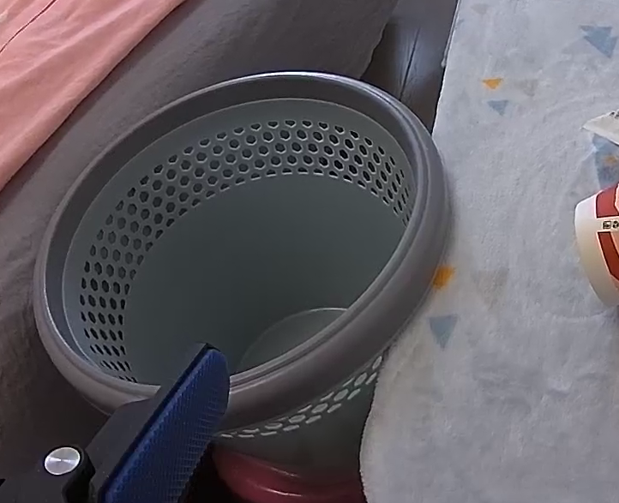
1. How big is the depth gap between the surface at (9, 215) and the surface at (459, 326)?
It's 11.0 cm farther away.
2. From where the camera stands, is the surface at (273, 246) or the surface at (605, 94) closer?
The surface at (605, 94) is in front.
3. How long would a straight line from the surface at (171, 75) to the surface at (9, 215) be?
Just about 19.2 cm.
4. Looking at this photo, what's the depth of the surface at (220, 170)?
Around 43.5 cm.
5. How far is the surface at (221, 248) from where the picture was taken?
I'd estimate 47.0 cm.
